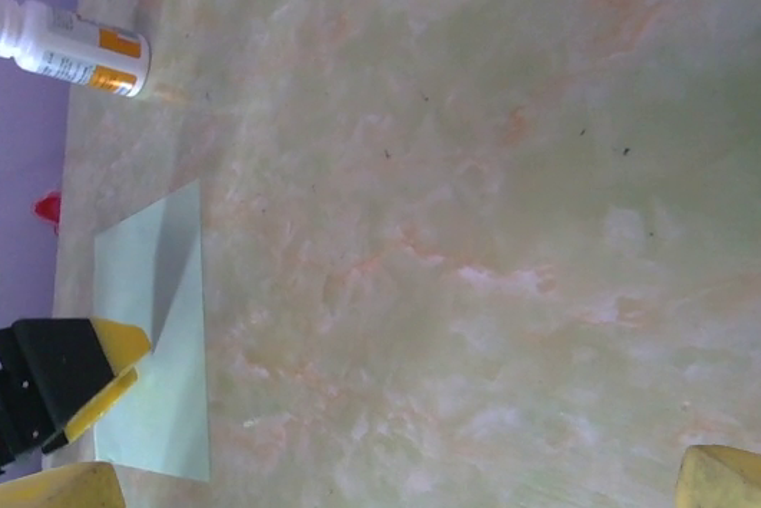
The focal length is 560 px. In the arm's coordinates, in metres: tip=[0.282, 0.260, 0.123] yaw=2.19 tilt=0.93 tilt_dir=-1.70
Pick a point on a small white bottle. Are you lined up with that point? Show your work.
Small white bottle: pixel (56, 45)
Spot straight below the gripper: (649, 413)
Error right in the image ~ -0.358 m
Error up in the image ~ 0.242 m
Image right, in the arm's axes = (cos(yaw), sin(yaw)) = (cos(2.19), sin(2.19)) = (-0.580, 0.814)
Image up, in the arm's axes = (-sin(yaw), cos(yaw)) = (-0.814, -0.580)
Move = error right * image right + error up * image up = -0.358 * (-0.580, 0.814) + 0.242 * (-0.814, -0.580) = (0.011, -0.432) m
Goal = tip + move = (0.282, 0.260) + (0.011, -0.432) = (0.293, -0.172) m
Distance to move = sqrt(0.011**2 + (-0.432)**2) = 0.432 m
Lined up (within 0.02 m)? 0.432 >= 0.02, so no
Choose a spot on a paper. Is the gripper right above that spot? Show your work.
Paper: pixel (148, 289)
Spot straight below the gripper: (649, 413)
Error right in the image ~ -0.360 m
Error up in the image ~ 0.070 m
Image right, in the arm's axes = (cos(yaw), sin(yaw)) = (cos(2.19), sin(2.19)) = (-0.580, 0.814)
Image up, in the arm's axes = (-sin(yaw), cos(yaw)) = (-0.814, -0.580)
Move = error right * image right + error up * image up = -0.360 * (-0.580, 0.814) + 0.070 * (-0.814, -0.580) = (0.152, -0.334) m
Goal = tip + move = (0.282, 0.260) + (0.152, -0.334) = (0.434, -0.074) m
Distance to move = sqrt(0.152**2 + (-0.334)**2) = 0.367 m
Lined up (within 0.02 m)? 0.367 >= 0.02, so no
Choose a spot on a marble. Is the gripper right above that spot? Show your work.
Marble: pixel (515, 161)
Spot straight below the gripper: (649, 413)
Error right in the image ~ -0.039 m
Error up in the image ~ 0.088 m
Image right, in the arm's axes = (cos(yaw), sin(yaw)) = (cos(2.19), sin(2.19)) = (-0.580, 0.814)
Image up, in the arm's axes = (-sin(yaw), cos(yaw)) = (-0.814, -0.580)
Move = error right * image right + error up * image up = -0.039 * (-0.580, 0.814) + 0.088 * (-0.814, -0.580) = (-0.049, -0.083) m
Goal = tip + move = (0.282, 0.260) + (-0.049, -0.083) = (0.233, 0.177) m
Distance to move = sqrt((-0.049)**2 + (-0.083)**2) = 0.096 m
Lined up (within 0.02 m)? 0.096 >= 0.02, so no
